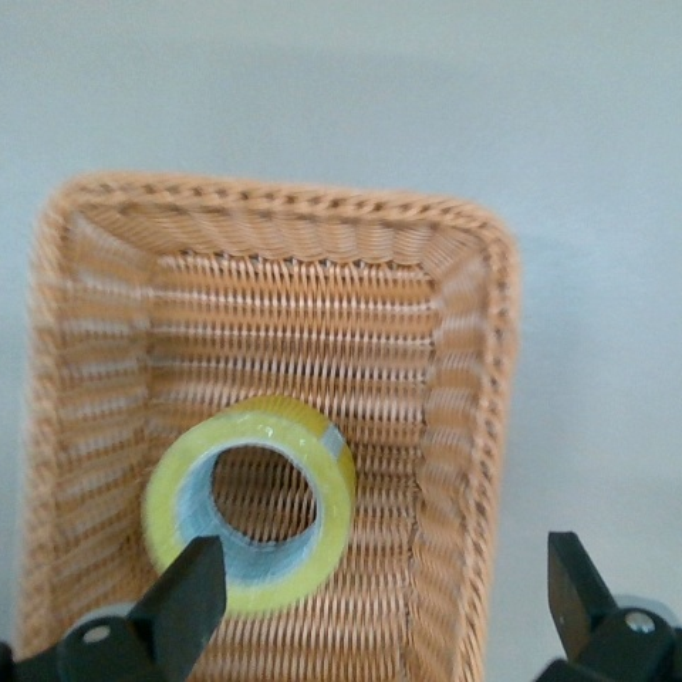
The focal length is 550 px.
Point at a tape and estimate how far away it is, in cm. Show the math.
Position in the image: (269, 574)
Edges: (168, 449), (343, 553)
Size in pixels = sqrt((343 - 168)**2 + (553 - 449)**2) = 204 px
Real size ~ 10.7 cm
Distance from the camera = focal length * real size / size in pixels = 550 * 10.7 / 204 = 28.8 cm
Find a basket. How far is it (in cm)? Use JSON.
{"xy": [189, 297], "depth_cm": 33.1}
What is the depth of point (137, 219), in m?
0.291
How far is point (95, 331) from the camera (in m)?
0.299
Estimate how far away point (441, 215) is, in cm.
27.5
